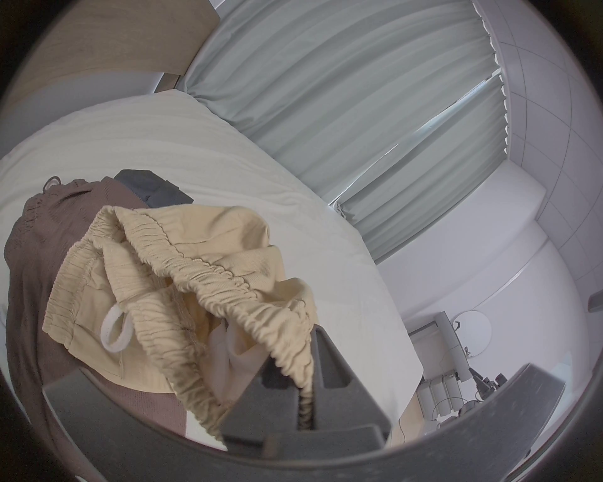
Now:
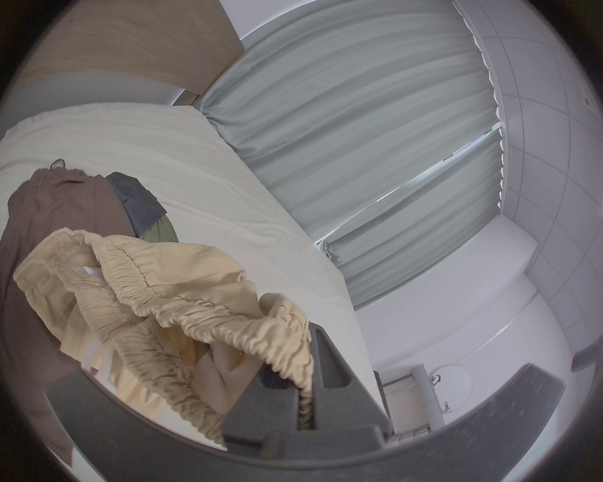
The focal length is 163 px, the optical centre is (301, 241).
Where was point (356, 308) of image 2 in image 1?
[377, 262]
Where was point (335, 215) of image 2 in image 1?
[345, 173]
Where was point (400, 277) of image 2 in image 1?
[414, 228]
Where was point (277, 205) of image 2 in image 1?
[287, 172]
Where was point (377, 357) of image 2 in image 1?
[401, 307]
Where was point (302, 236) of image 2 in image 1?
[317, 199]
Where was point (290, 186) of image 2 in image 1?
[296, 151]
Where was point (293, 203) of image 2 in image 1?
[301, 168]
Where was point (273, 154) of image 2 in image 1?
[272, 120]
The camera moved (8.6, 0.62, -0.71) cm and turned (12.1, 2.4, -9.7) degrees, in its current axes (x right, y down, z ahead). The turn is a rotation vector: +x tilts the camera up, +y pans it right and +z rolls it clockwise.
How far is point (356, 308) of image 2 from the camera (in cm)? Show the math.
Match in image 1: (377, 262)
Lens distortion: small
Without the rotation = (377, 262) rotated by (-12.1, -2.4, 9.7) degrees = (365, 310)
Parallax in x = 365 - 356 = 9 px, too small to triangulate
Depth: about 216.2 cm
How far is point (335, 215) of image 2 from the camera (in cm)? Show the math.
Match in image 1: (345, 173)
Lens distortion: small
Without the rotation = (345, 173) rotated by (-12.1, -2.4, 9.7) degrees = (343, 218)
Parallax in x = 343 - 335 = 8 px, too small to triangulate
Depth: about 134.5 cm
